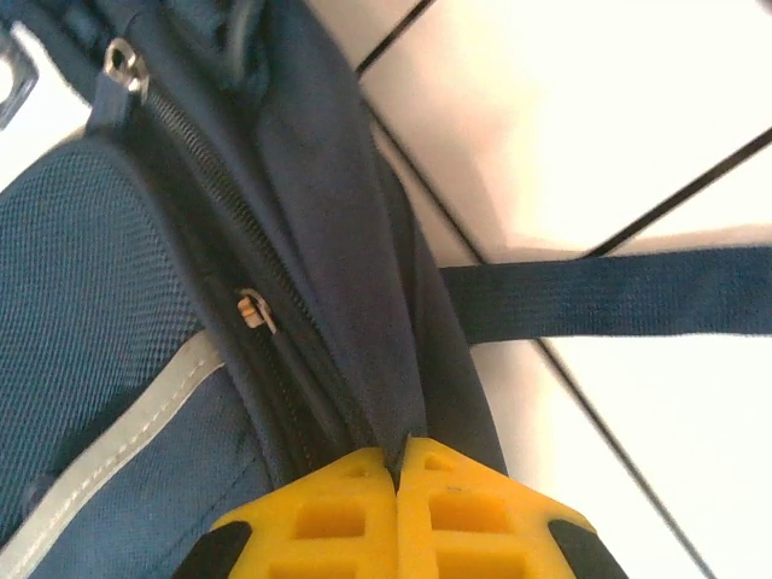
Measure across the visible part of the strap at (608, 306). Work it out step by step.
Physical size ≈ 2.2 cm
Endpoints: (607, 257), (610, 335)
Apparent size = √((610 - 607)² + (335 - 257)²) = 78 px
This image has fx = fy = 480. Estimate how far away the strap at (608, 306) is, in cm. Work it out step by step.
Depth = focal length · physical size / apparent size = 480 · 2.2 / 78 = 13.5 cm
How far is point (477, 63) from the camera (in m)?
0.151
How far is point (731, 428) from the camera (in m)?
0.129
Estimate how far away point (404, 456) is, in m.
0.083
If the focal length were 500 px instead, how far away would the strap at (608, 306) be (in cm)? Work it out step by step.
Depth = focal length · physical size / apparent size = 500 · 2.2 / 78 = 14.1 cm
